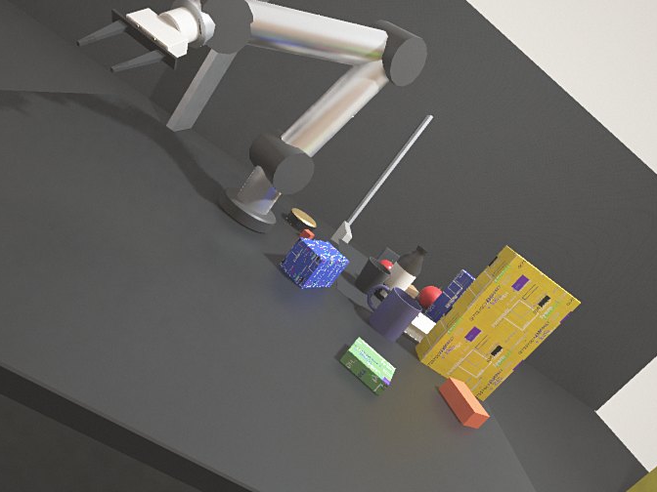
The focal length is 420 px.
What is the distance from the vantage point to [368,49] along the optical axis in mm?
876

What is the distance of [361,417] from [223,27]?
2.288ft

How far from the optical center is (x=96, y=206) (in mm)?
624

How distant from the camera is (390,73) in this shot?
89.5 centimetres

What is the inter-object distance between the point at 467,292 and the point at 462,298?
0.017m

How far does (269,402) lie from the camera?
1.651ft

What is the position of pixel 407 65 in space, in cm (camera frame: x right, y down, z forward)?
(17.0, -39.0, 90.8)

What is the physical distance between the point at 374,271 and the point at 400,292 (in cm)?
10.8

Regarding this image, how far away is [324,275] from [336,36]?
48.6 cm

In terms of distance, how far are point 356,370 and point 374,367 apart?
0.032m

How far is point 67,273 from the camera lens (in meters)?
0.472

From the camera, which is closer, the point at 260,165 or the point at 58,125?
the point at 58,125

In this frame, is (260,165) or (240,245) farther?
(260,165)

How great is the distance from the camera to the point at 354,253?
1358 mm

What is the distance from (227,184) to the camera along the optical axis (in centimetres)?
110.9

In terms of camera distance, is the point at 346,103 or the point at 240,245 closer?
the point at 240,245

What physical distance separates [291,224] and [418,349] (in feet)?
1.560

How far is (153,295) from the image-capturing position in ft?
1.754

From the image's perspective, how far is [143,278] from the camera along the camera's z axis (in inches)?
21.66

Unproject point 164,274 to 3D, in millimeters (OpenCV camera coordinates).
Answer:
(-226, 40, 588)

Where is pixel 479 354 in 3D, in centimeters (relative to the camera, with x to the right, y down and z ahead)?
(33.4, 24.1, 92.6)
